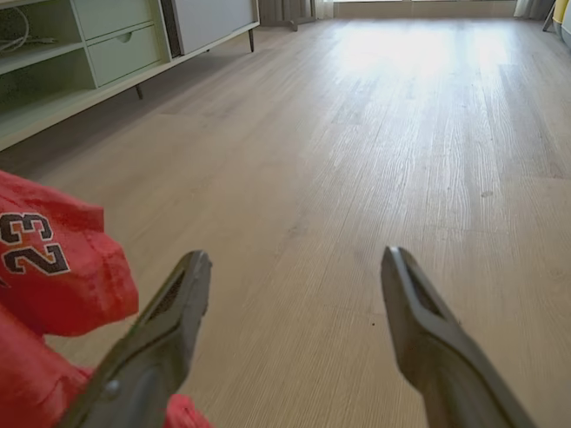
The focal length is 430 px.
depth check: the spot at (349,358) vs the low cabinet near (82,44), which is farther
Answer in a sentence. Checking the spot at (349,358) against the low cabinet near (82,44), the farther from the camera turns out to be the low cabinet near (82,44).
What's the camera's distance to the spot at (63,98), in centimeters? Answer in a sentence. The camera is separated from the spot at (63,98) by 142.5 centimeters.
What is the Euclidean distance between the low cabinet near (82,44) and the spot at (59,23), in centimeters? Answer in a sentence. The actual distance between the low cabinet near (82,44) and the spot at (59,23) is close to 9.3 centimeters.
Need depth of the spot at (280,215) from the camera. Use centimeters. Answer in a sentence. From the viewpoint of this photo, the spot at (280,215) is 106.8 centimeters away.
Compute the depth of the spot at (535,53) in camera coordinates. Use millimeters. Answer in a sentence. The estimated depth of the spot at (535,53) from the camera is 2161 millimeters.
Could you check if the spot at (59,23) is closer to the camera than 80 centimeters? No
